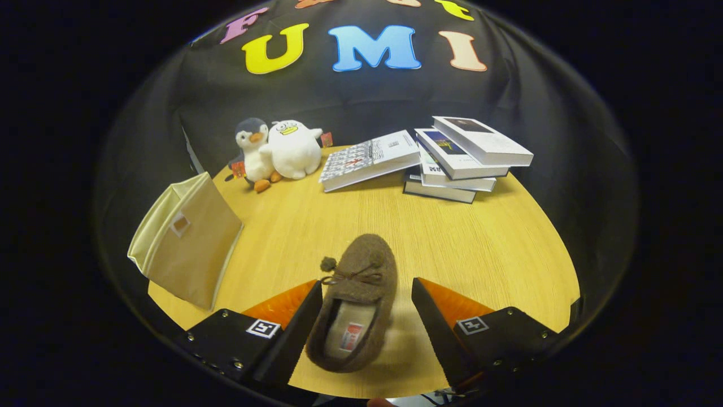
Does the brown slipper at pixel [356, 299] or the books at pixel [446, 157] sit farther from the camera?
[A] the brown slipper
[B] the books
B
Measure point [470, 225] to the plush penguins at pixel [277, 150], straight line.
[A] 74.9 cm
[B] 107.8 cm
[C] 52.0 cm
C
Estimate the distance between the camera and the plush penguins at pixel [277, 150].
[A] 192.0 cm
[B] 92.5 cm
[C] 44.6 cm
C
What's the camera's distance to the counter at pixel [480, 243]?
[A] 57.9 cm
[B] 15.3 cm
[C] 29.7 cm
C
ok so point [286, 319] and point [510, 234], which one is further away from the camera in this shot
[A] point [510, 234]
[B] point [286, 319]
A
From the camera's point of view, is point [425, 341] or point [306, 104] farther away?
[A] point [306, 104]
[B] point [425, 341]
A
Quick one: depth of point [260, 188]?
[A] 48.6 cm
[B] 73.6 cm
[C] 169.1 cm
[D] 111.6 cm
A
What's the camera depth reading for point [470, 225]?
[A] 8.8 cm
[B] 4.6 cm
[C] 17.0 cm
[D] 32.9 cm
D
